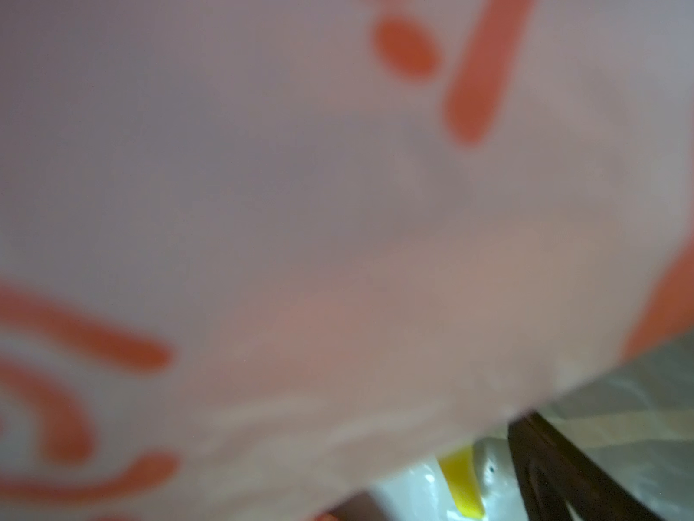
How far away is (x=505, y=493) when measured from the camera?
0.355ft

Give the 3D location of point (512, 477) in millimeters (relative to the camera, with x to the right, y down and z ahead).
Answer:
(62, 76, 106)

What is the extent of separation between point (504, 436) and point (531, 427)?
0.037 meters

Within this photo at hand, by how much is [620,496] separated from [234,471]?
0.134m

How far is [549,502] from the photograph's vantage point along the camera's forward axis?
76mm

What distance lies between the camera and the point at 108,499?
135 millimetres

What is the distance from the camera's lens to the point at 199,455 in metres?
0.080

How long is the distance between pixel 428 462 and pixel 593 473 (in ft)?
0.240

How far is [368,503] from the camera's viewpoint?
0.440 feet

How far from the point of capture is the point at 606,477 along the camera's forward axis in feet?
0.199

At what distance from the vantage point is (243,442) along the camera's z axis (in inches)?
5.06

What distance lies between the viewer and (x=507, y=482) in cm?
10.8

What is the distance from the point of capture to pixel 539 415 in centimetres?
8.1

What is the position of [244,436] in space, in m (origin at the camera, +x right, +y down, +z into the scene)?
(-0.043, 0.069, 0.128)

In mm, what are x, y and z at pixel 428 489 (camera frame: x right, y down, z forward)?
(35, 91, 123)
